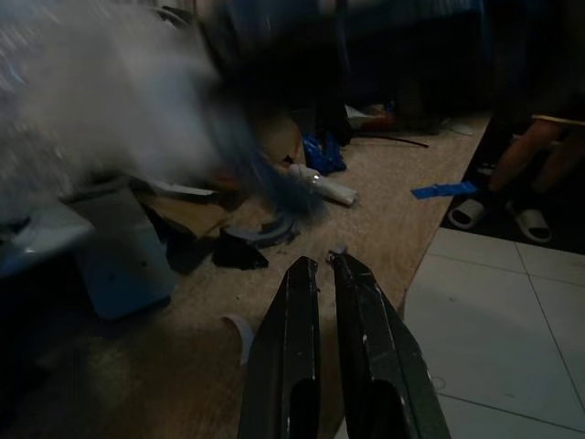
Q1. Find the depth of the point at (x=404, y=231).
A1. 13.3 in

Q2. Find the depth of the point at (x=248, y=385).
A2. 2.7 in

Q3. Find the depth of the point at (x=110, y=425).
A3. 7.1 in

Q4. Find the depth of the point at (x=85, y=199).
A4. 8.8 in

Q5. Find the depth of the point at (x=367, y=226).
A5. 13.3 in

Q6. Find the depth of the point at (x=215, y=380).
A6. 8.0 in

